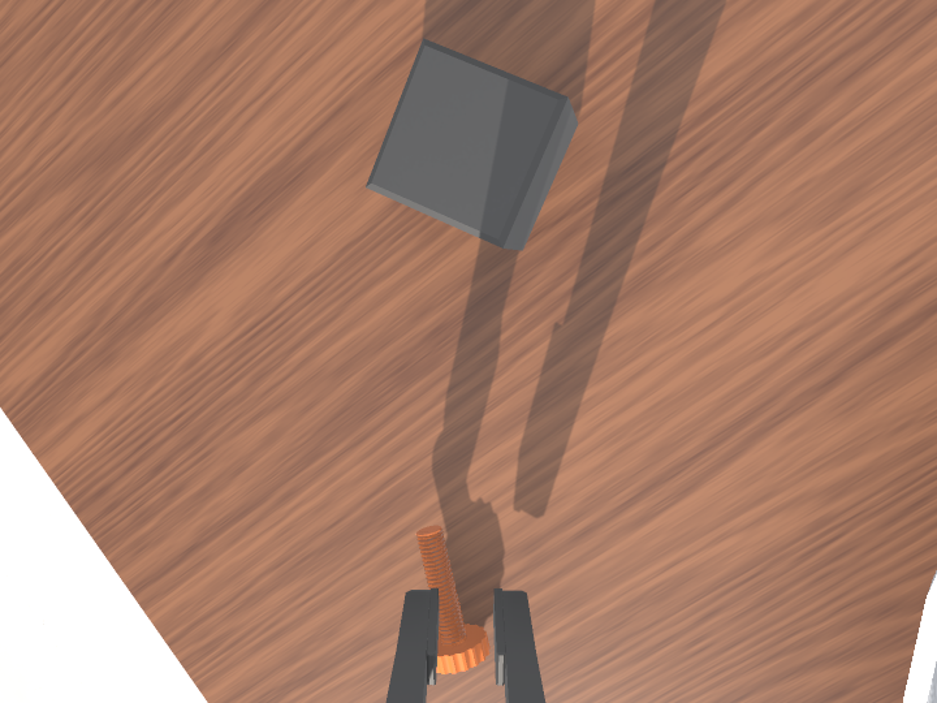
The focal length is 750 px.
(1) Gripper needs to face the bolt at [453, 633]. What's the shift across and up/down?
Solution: Left by 3 millimeters and down by 9 millimeters.
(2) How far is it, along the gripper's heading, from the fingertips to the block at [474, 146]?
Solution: 14 millimeters.
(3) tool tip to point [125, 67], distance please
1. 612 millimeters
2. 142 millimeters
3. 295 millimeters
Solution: 2. 142 millimeters
